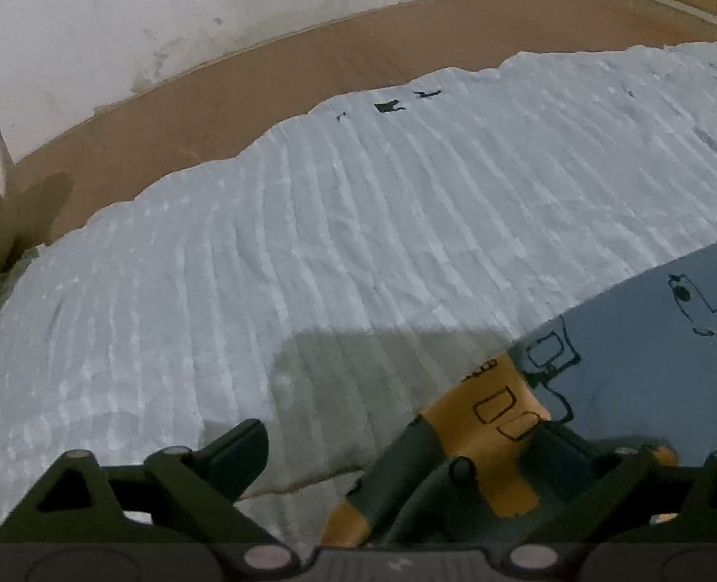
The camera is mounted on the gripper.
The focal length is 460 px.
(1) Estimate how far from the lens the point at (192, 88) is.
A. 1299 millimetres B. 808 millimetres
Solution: B.
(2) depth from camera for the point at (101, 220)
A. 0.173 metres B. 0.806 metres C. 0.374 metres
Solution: C.
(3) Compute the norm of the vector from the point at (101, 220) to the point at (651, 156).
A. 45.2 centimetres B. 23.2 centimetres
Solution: A.
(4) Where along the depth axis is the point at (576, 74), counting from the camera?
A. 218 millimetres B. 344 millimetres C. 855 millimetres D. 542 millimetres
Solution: B.
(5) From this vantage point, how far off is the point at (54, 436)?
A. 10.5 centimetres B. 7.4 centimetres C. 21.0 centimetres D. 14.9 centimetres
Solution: C.
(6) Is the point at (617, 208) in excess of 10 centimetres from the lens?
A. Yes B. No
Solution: A.
